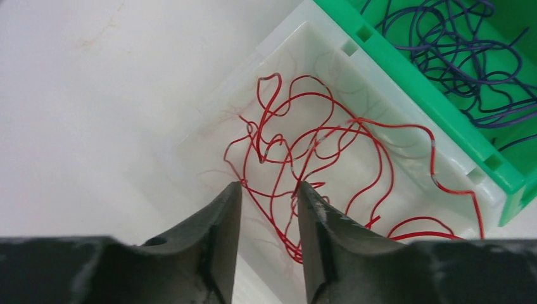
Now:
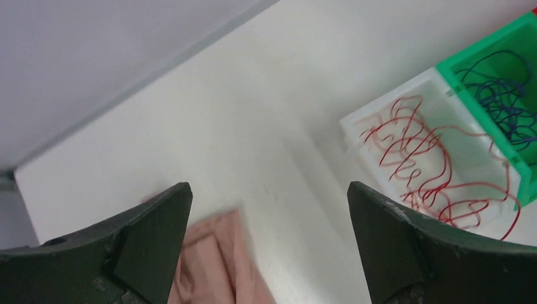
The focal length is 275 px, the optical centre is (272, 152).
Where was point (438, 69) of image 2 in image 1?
[316, 1]
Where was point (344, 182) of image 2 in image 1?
hidden
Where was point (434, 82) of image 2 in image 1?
[316, 28]
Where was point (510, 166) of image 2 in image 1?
[483, 180]
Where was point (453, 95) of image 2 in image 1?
[356, 52]
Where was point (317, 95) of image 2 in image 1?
[161, 87]
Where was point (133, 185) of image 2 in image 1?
out of view
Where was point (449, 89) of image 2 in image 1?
[346, 39]
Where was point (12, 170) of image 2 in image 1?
out of view
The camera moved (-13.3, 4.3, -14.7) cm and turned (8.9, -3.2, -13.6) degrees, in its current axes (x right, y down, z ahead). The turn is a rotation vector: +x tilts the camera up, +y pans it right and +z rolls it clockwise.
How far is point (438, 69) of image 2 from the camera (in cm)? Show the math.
In image 1: (316, 1)
Lens distortion: small
Without the rotation = (316, 1) rotated by (-8.9, 3.2, 13.6) degrees = (356, 66)
Disparity in x = 356 - 438 = -82 px
Pixels from centre = 356 - 272 = 84 px
Depth = (focal length * move right - pixels from centre * move ahead) / disparity = (275 * (-13.3) - 84 * (-14.7)) / (-82) = (-3657.5 - (-1234.8)) / (-82) = -2422.7 / (-82) = 29.5 cm
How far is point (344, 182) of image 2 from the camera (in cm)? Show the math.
In image 1: hidden, so can't triangulate
Depth ≈ 36.1 cm
